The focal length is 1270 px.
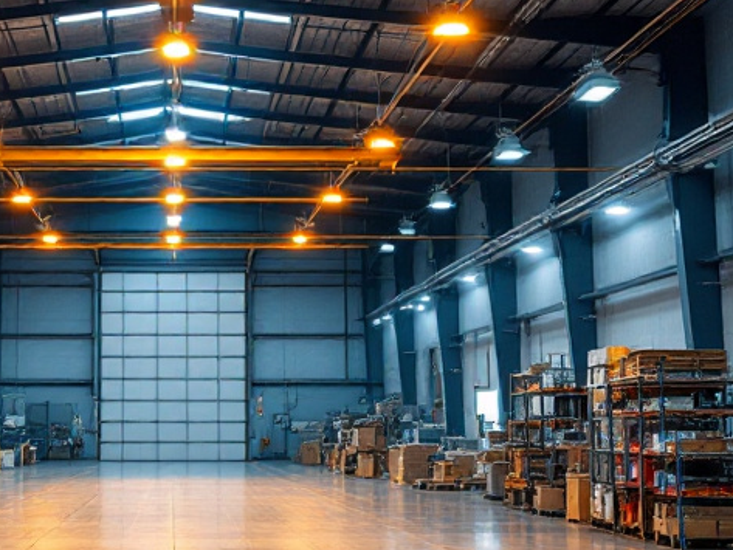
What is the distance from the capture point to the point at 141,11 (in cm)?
2561

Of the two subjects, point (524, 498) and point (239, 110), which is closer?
point (524, 498)

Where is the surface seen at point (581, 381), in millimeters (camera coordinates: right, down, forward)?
(4174, 2089, 26363)

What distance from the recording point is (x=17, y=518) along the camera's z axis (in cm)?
2056

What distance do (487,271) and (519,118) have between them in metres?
4.86

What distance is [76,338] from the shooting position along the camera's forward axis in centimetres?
4526

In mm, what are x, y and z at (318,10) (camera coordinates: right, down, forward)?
(-891, -4851, 23227)

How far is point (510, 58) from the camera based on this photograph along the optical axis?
25.5m

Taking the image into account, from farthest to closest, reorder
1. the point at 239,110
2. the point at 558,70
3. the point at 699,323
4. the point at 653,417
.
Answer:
the point at 239,110 > the point at 558,70 > the point at 699,323 > the point at 653,417

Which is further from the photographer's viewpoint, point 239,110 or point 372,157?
point 239,110

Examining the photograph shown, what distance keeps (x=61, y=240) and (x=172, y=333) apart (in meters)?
9.61

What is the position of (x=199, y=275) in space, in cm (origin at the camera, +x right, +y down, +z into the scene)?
(-592, 0, 4465)

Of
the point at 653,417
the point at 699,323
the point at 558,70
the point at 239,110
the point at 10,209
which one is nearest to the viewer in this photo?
the point at 653,417

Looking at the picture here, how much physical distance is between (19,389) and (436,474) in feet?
66.7

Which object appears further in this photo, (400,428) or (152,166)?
(400,428)

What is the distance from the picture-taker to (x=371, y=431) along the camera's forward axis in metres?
37.0

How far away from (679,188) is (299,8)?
24.1ft

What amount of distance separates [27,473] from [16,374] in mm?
9338

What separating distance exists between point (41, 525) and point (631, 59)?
12.8 meters

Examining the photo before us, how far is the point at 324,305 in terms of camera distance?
46819 millimetres

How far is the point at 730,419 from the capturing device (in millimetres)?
20741

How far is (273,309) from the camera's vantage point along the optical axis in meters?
46.4

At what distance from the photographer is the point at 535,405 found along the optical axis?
2944 centimetres
